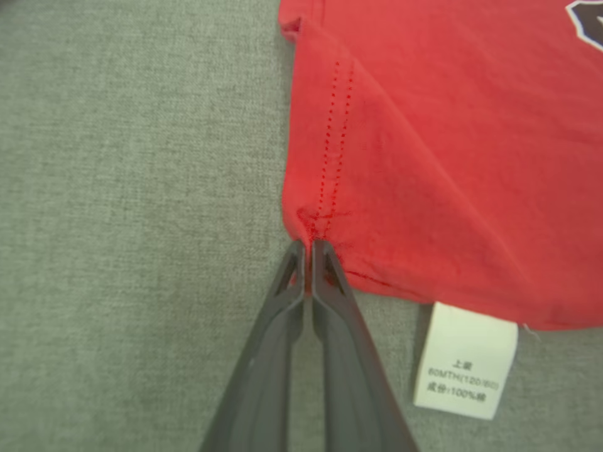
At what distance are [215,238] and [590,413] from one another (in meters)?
0.139

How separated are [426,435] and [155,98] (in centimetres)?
13.9

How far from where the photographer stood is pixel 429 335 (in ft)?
0.309

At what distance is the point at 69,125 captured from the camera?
98 millimetres

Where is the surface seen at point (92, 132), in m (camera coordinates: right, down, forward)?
(-0.069, -0.031, 0.098)

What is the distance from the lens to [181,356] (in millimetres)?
88

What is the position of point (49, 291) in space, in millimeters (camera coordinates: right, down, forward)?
(-73, 19, 88)

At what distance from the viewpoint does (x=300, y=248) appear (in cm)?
9.3

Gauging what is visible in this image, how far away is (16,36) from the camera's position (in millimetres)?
106

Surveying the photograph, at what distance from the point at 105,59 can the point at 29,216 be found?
60 mm

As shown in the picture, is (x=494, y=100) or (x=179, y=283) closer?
(x=179, y=283)

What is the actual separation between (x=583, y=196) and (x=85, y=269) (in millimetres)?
174

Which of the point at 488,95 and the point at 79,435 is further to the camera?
the point at 488,95

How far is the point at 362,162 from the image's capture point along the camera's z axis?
104 millimetres

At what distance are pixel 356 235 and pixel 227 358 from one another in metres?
0.054

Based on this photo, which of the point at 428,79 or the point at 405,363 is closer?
the point at 405,363

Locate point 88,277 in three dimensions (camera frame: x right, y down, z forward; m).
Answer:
(-0.062, 0.015, 0.090)

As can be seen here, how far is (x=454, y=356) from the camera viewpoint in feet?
0.303

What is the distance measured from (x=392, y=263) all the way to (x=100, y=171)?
9.8 centimetres

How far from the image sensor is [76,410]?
0.084 m

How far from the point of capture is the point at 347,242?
100mm
